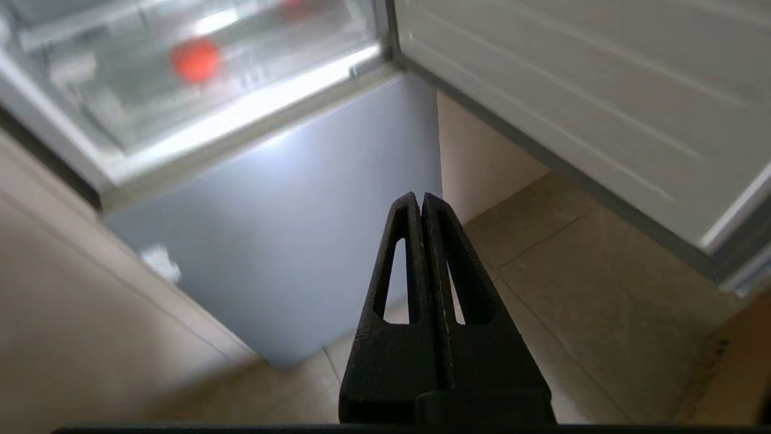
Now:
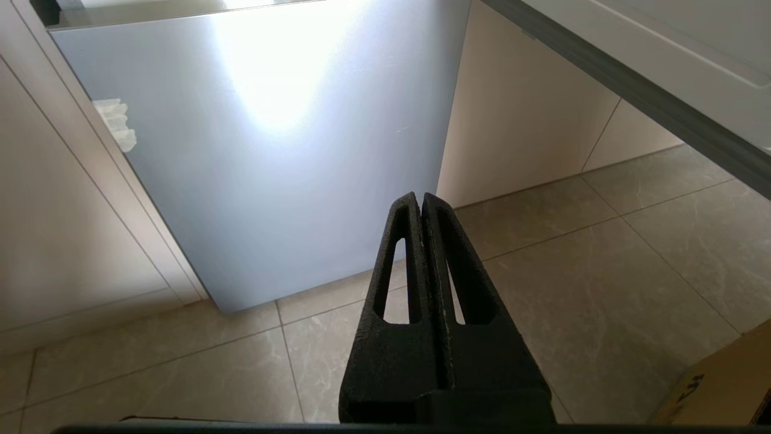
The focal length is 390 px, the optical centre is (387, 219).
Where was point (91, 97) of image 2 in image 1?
[139, 253]
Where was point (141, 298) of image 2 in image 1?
[207, 373]
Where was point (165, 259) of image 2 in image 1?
[220, 338]
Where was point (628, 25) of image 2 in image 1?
[572, 137]
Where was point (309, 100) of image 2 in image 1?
[315, 192]
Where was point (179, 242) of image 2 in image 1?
[231, 328]
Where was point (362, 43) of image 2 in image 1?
[349, 135]
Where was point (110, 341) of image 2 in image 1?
[191, 414]
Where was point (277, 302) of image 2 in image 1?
[325, 349]
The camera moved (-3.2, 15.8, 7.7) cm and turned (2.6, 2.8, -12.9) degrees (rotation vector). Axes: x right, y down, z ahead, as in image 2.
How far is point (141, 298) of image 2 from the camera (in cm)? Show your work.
In image 1: (207, 373)
Lens distortion: small
Corrected for the turn = (207, 373) rotated by (-2.6, -2.8, 12.9) degrees = (147, 350)
Parallax in y = 350 - 298 = 52 px
Pixels from centre = 350 - 219 = 131 px
Depth = (focal length · move down - pixels from centre · move ahead) / parallax = (390 · 15.8 - 131 · 7.7) / 52 = (6162 - 1008.7) / 52 = 5153.3 / 52 = 99.1 cm
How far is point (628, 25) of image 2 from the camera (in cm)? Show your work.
In image 1: (572, 137)
Lens distortion: small
Corrected for the turn = (572, 137) rotated by (-2.6, -2.8, 12.9) degrees = (559, 197)
Parallax in y = 197 - 25 = 172 px
Pixels from centre = 197 - 219 = -22 px
Depth = (focal length · move down - pixels from centre · move ahead) / parallax = (390 · 15.8 - (-22) · 7.7) / 172 = (6162 - (-169.4)) / 172 = 6331.4 / 172 = 36.8 cm
